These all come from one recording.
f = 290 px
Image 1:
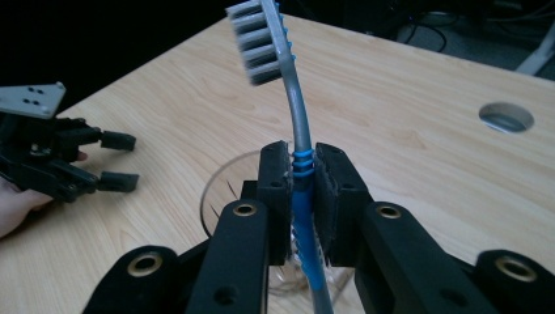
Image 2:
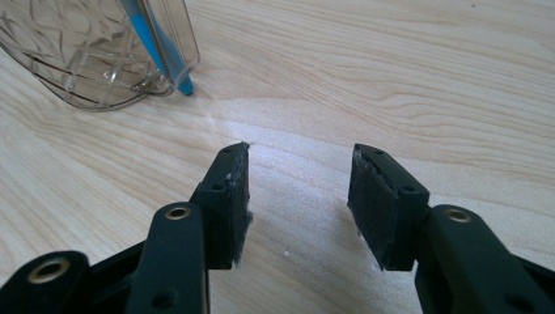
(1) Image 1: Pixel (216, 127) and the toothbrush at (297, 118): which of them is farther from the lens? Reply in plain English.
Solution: Pixel (216, 127) is further.
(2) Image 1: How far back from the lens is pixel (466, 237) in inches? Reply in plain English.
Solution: I'd say 9.4 inches.
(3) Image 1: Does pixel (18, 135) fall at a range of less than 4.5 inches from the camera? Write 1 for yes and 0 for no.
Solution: 0
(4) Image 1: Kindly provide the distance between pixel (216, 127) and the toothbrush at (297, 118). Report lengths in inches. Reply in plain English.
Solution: My estimate is 12.3 inches.
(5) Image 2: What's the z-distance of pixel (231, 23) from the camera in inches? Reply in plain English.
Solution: Estimated at 7.4 inches.
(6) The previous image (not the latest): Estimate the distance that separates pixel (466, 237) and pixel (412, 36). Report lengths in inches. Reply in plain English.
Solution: The distance is about 63.2 inches.
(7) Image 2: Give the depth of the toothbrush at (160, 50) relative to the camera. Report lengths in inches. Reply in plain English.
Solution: The depth is 4.6 inches.
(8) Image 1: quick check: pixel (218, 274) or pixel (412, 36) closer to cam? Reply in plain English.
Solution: The closer one is pixel (218, 274).
